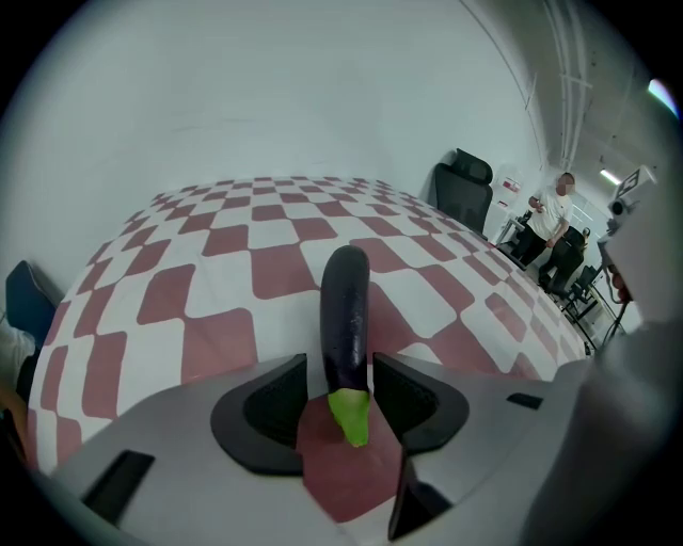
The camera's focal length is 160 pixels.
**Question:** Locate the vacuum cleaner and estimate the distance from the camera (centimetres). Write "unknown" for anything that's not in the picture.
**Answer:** unknown

**Question:** How far off is the eggplant at (347, 310) from the surface at (465, 310)? Write "unknown" for anything that's not in the picture.
**Answer:** Approximately 17.0 cm.

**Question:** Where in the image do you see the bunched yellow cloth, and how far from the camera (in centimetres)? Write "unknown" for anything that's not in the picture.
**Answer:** unknown

